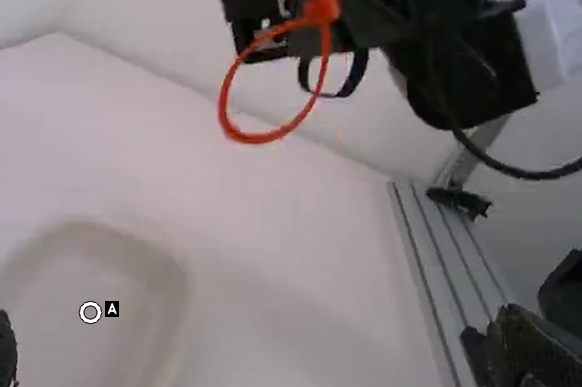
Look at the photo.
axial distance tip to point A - 21.8 centimeters
